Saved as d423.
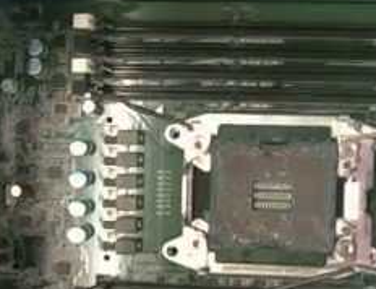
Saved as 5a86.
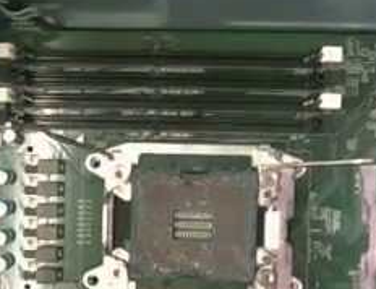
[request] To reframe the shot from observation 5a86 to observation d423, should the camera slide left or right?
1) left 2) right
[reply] 1
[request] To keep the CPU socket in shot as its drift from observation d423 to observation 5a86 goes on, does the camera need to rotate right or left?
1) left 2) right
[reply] 1
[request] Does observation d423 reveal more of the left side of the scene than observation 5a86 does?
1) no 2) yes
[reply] 2
